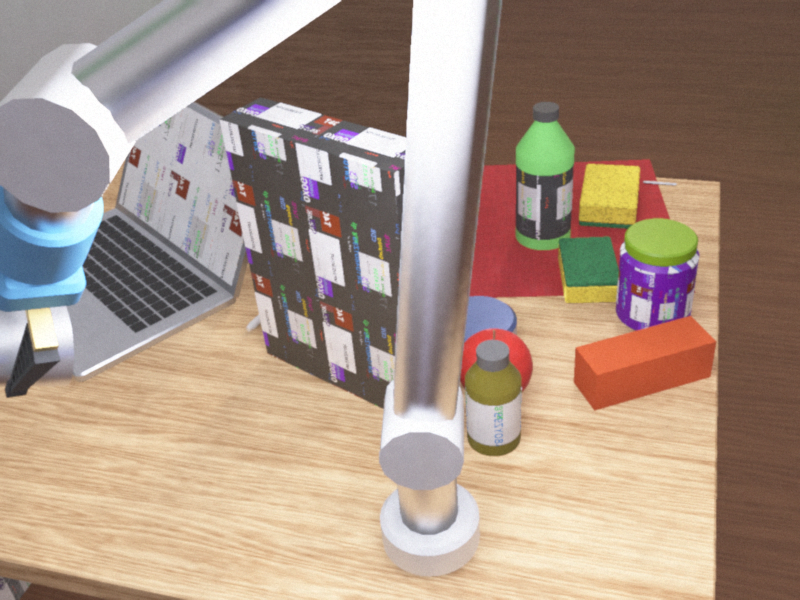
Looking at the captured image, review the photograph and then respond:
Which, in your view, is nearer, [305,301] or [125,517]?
[125,517]

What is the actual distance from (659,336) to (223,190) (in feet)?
1.766

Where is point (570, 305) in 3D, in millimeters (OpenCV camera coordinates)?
(196, 6, 1062)

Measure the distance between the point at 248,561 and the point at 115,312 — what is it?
0.415 metres

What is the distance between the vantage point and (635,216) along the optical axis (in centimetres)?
116.9

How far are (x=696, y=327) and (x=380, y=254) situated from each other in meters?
0.348

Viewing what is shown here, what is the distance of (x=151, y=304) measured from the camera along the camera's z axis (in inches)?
43.38

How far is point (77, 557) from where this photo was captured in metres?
0.818

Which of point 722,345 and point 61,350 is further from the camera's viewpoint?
point 722,345

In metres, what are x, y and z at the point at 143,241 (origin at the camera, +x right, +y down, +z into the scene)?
(-0.339, -0.077, 1.217)

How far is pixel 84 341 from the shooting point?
3.453 feet

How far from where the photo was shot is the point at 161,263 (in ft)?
3.848

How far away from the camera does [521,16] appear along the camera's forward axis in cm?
408.4

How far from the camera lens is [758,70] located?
345.0 cm

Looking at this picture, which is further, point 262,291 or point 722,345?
point 722,345

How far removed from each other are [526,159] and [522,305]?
0.574ft

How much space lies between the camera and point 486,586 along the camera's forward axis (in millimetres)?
764
